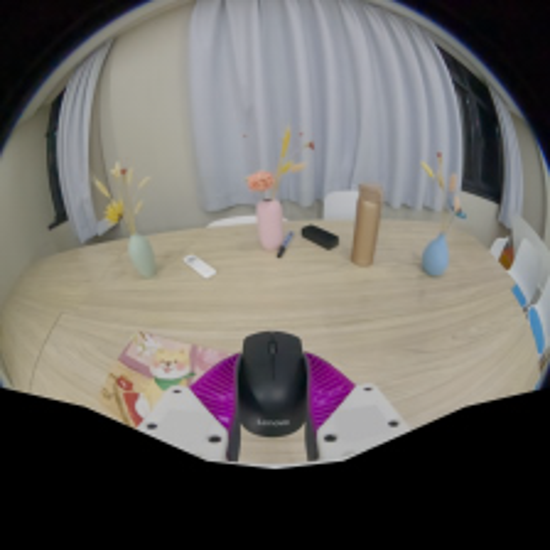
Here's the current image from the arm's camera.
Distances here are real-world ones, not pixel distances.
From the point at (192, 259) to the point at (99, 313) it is 336 mm.
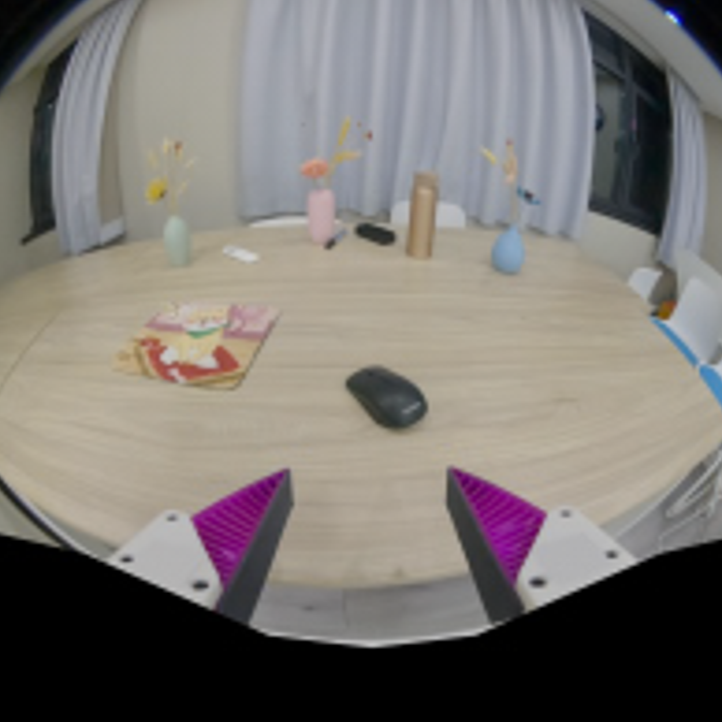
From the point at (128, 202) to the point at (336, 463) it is 1676 mm.
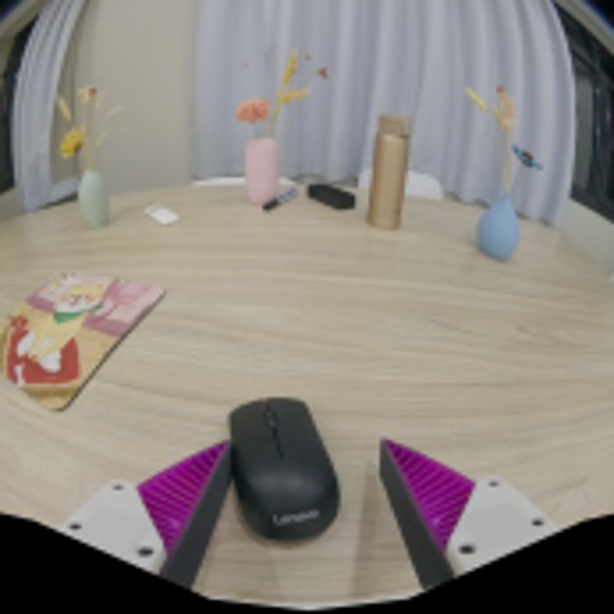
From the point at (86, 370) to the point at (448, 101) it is 1366 mm.
